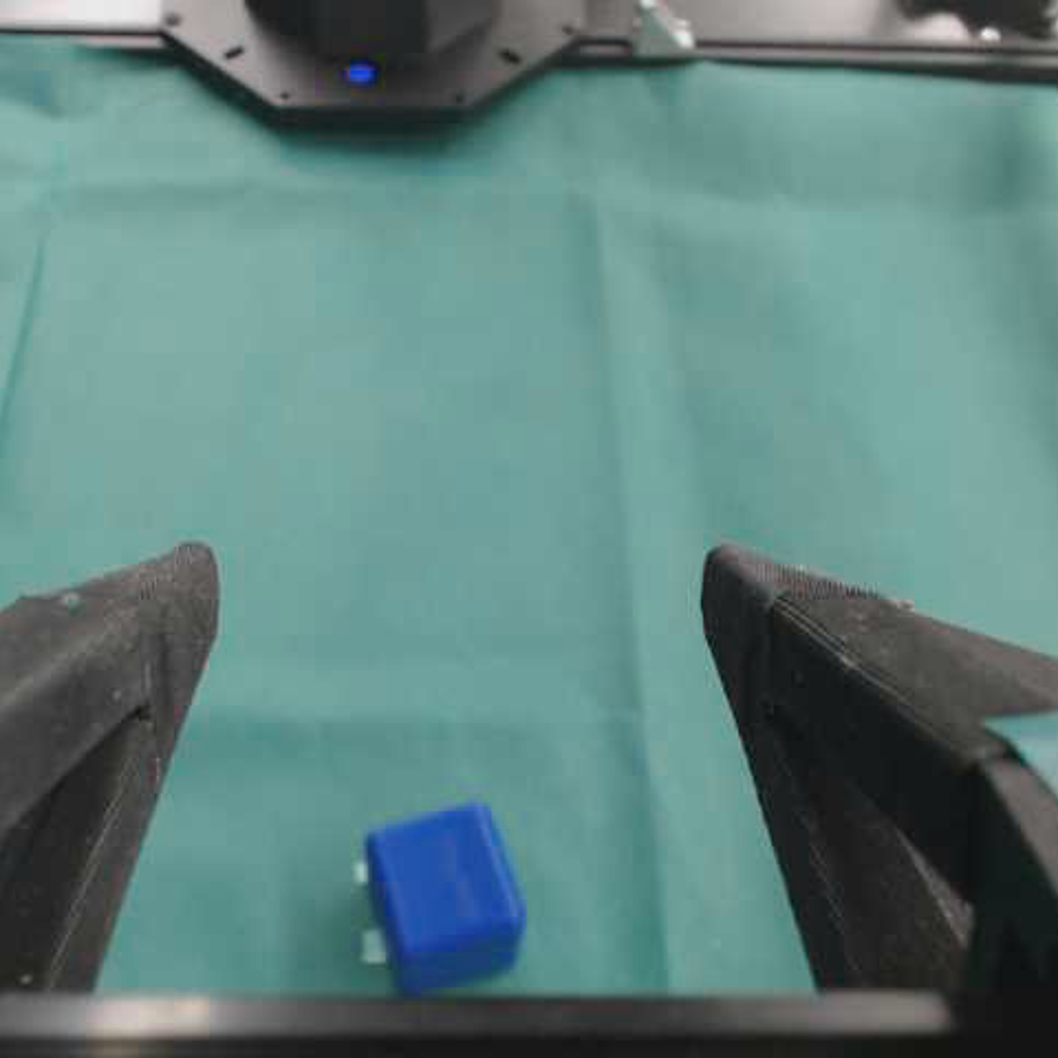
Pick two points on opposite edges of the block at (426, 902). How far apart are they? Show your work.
Real span ≈ 4.1 cm
Opposite edges: (376, 913), (516, 885)
Apparent span = √((516 - 376)² + (913 - 885)²) = 143 px
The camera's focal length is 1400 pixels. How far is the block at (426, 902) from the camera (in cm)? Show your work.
Depth = focal length · real span / apparent span = 1400 · 4.1 / 143 = 40.1 cm
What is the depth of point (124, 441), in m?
0.535
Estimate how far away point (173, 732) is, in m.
0.153
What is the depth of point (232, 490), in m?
0.524
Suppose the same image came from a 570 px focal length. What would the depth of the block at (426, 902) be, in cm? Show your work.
Depth = focal length · real span / apparent span = 570 · 4.1 / 143 = 16.3 cm
